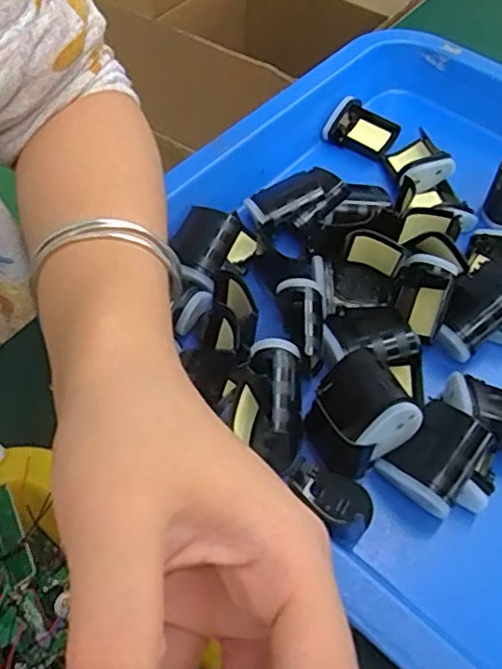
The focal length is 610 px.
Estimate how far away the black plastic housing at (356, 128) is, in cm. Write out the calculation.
Edge pixels: (331, 115), (388, 151)
Actual size ≈ 4.6 cm
Size in pixels = √((388 - 331)² + (151 - 115)²) = 67 px
Distance = focal length × actual size / size in pixels = 610 × 4.6 / 67 = 41.9 cm
